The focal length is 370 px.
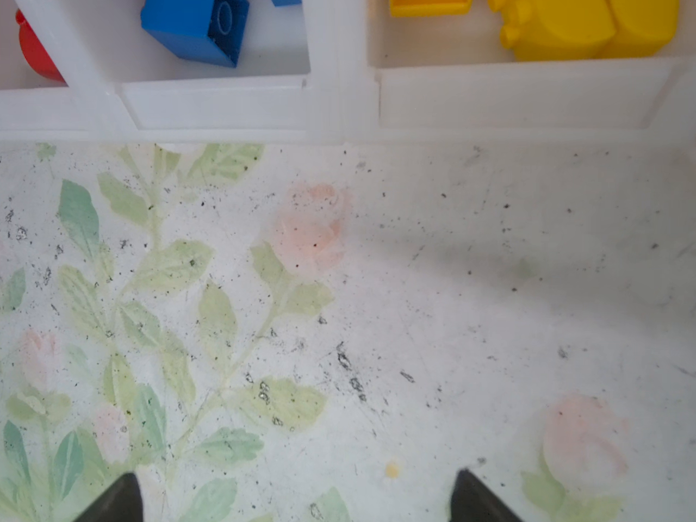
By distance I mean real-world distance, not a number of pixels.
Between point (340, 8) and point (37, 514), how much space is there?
37.6 cm

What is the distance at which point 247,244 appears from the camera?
0.21 meters

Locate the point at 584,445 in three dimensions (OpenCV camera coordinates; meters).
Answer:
(0.110, 0.082, 0.187)

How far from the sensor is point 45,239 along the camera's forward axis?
234 millimetres

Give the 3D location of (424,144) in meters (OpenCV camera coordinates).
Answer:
(0.036, -0.054, 0.193)

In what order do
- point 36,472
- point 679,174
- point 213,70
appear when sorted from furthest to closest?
point 36,472, point 213,70, point 679,174

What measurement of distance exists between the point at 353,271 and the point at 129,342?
0.16 meters

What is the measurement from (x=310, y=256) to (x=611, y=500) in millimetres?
180

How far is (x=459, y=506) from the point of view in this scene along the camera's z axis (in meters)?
0.09

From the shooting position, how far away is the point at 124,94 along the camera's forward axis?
0.17 meters

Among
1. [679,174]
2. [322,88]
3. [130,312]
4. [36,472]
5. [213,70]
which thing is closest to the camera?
[322,88]

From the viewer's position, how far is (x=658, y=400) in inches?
7.17

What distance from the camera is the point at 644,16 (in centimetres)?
14.2

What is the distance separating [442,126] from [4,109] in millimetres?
237

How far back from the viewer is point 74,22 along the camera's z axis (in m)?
0.15

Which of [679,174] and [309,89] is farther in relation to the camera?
[679,174]

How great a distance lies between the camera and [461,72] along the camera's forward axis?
145 millimetres

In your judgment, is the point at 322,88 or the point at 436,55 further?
the point at 436,55

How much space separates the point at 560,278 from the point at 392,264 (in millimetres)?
76

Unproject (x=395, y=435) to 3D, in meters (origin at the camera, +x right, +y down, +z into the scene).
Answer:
(0.024, 0.089, 0.200)

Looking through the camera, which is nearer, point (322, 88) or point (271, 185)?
point (322, 88)

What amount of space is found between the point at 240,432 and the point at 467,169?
0.19 meters

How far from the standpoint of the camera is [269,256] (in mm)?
208
